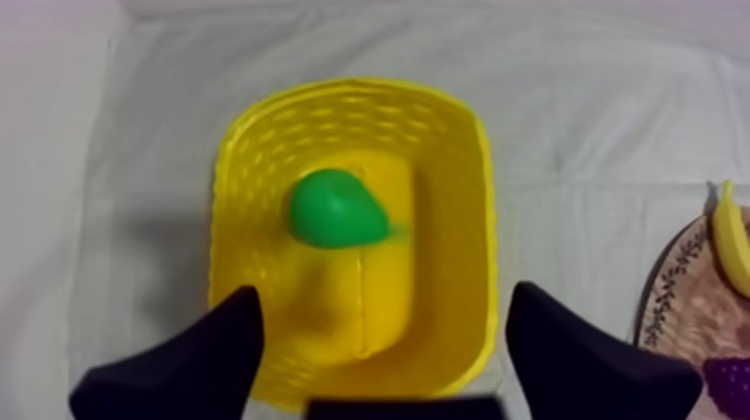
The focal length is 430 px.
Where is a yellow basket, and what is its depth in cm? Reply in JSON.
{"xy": [482, 223], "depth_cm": 28.6}
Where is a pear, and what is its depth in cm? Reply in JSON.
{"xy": [334, 209], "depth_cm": 32.4}
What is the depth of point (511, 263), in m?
0.383
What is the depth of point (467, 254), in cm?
31.2
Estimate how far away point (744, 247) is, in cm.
33.1
